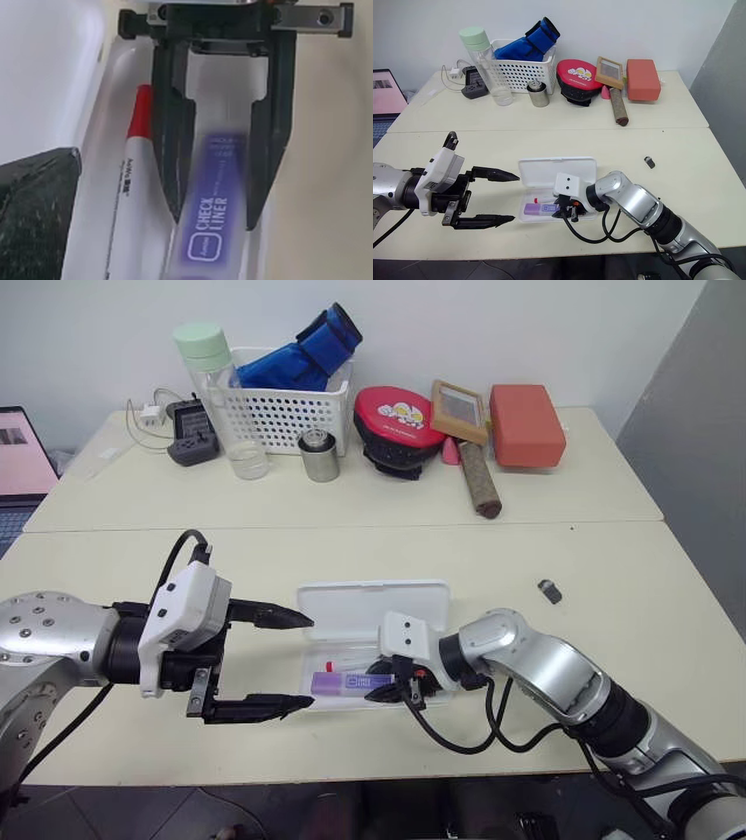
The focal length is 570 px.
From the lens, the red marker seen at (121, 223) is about 252 millimeters away.
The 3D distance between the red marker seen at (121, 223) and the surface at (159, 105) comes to 59 millimeters.
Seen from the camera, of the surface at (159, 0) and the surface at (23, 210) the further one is the surface at (159, 0).
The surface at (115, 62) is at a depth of 302 millimeters.
